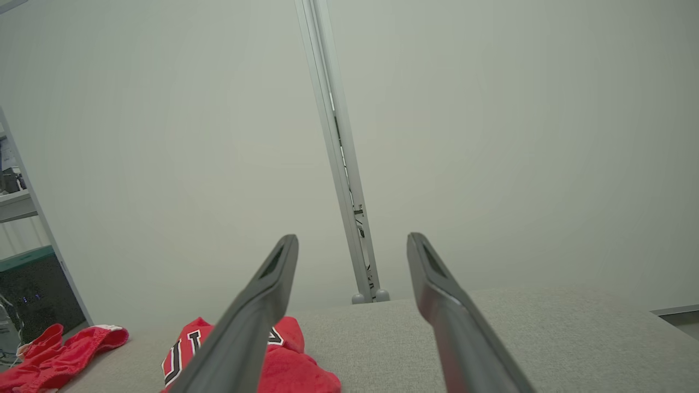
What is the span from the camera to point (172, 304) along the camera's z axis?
84.8cm

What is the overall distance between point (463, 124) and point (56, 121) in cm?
113.7

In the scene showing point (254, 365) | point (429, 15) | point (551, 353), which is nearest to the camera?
point (254, 365)

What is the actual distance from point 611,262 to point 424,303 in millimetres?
884

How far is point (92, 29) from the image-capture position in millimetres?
676

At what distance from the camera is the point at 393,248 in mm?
750

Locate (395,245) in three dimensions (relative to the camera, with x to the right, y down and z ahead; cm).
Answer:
(12.3, 7.6, 74.7)

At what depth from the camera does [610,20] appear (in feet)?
1.81

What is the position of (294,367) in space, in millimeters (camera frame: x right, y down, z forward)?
(-54, 142, 256)

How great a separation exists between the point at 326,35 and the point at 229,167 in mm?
416

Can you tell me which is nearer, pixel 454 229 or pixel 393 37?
pixel 393 37

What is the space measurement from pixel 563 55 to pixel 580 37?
5.0 centimetres

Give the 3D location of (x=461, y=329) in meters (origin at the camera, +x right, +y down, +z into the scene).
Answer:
(0.028, 0.028, 0.068)

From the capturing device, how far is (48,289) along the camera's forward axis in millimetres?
1415

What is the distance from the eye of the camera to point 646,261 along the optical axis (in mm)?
659

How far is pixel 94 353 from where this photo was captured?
49.3 centimetres

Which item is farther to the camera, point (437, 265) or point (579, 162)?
point (579, 162)

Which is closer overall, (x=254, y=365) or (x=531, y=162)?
(x=254, y=365)

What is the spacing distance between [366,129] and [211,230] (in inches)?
20.65

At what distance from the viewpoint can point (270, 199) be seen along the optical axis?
29.22 inches

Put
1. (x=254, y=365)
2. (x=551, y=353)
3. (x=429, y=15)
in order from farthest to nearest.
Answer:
1. (x=429, y=15)
2. (x=551, y=353)
3. (x=254, y=365)

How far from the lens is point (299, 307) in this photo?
0.81 meters

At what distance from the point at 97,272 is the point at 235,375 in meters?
1.13
